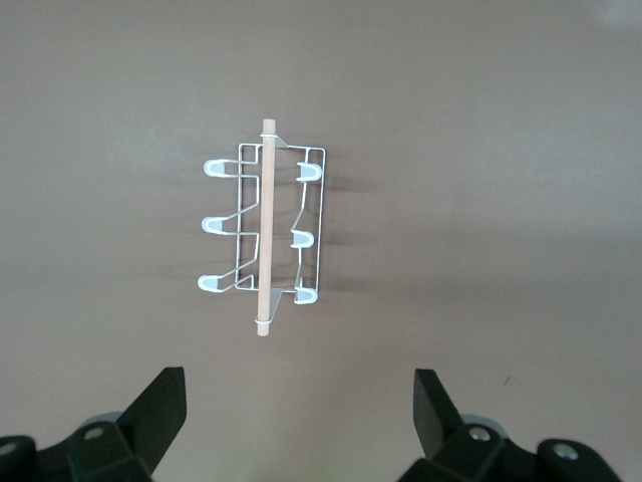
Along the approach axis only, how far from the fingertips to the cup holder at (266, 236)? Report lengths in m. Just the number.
0.289
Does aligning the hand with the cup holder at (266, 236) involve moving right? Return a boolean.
false
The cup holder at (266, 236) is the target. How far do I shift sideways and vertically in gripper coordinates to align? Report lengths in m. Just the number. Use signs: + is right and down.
[-0.057, -0.047]
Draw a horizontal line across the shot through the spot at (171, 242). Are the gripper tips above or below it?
below
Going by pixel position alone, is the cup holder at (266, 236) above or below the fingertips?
above
